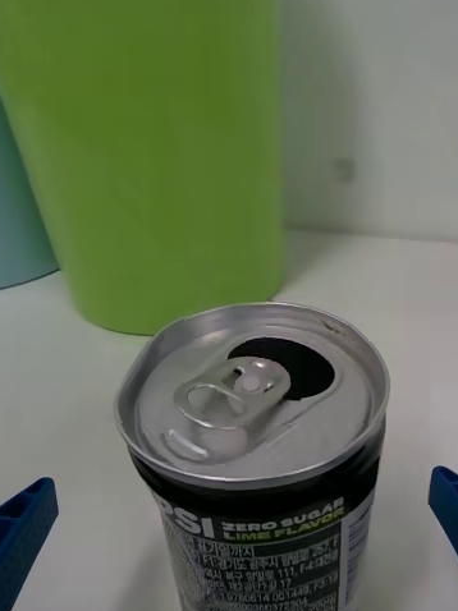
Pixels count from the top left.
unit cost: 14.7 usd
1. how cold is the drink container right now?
can't tell from a photo
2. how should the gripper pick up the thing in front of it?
grip it gently around the sides and keep it upright, since it's open and could spill or dent.
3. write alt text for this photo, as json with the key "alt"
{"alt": "an opened pepsi zero sugar lime can on a white surface, with a green object behind it"}
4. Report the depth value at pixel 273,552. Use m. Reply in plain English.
Maybe 0.083 m.
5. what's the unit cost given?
14.7 usd
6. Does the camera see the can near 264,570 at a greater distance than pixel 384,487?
No.
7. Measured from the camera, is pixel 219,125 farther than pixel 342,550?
Yes.
